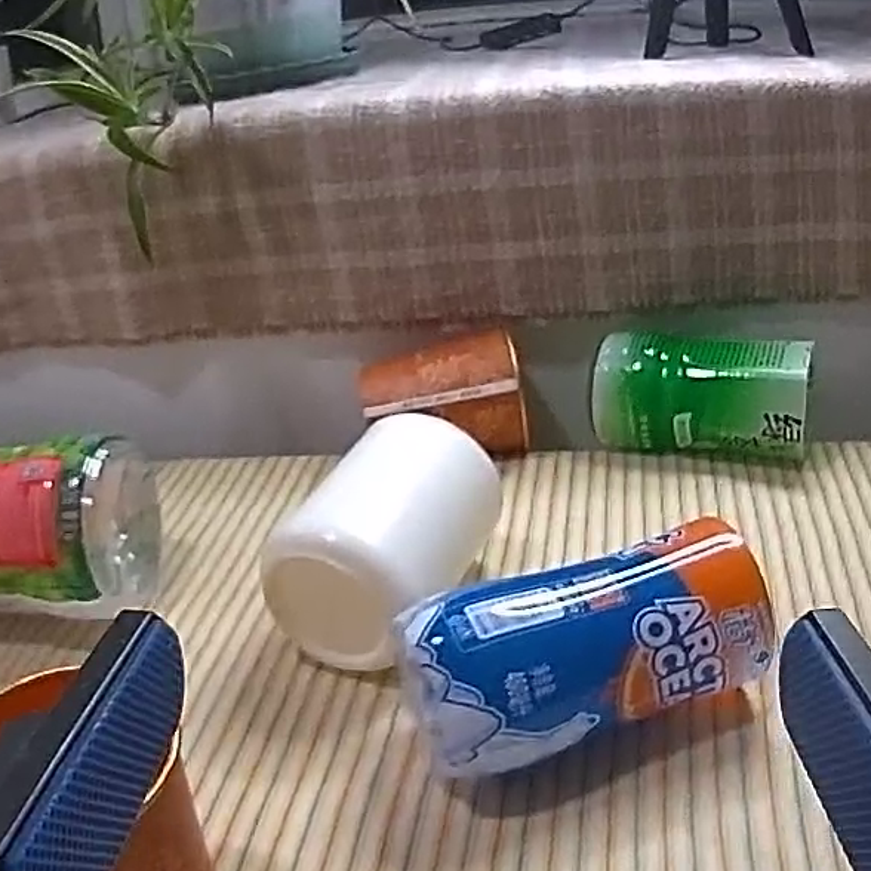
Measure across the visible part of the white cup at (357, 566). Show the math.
Physical size: about 11.1 cm
Opposite edges: (297, 641), (465, 435)
Apparent size = sqrt((465 - 297)^2 + (641 - 435)^2) = 266 px
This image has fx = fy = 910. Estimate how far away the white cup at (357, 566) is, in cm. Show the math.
Distance from the camera = focal length * physical size / apparent size = 910 * 11.1 / 266 = 38.0 cm
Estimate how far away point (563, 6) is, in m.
1.150
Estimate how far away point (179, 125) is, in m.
0.496
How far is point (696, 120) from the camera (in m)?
0.456
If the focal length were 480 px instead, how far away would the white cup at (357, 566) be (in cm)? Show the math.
Distance from the camera = focal length * physical size / apparent size = 480 * 11.1 / 266 = 20.0 cm
